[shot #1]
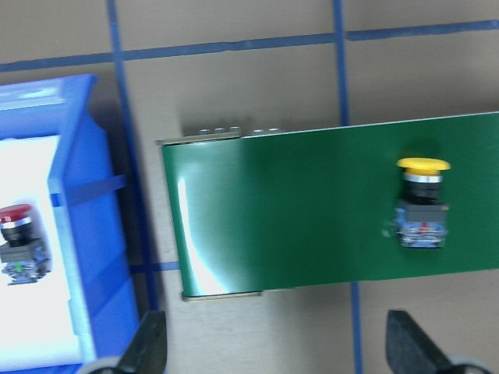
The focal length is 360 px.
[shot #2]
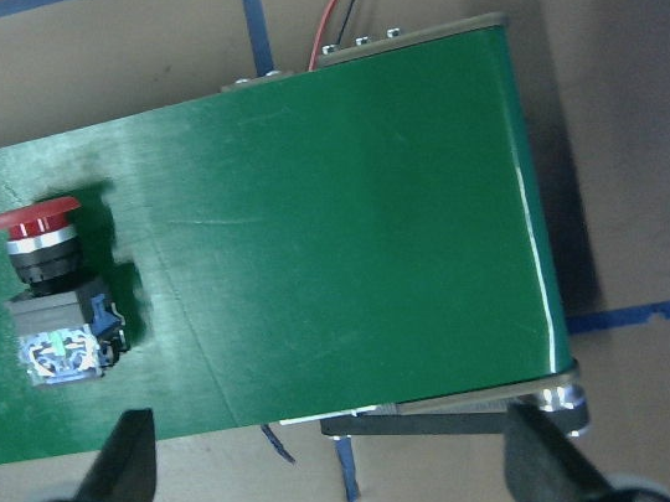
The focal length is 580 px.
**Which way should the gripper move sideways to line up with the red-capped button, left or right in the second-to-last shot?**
left

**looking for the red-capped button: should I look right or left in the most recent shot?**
left

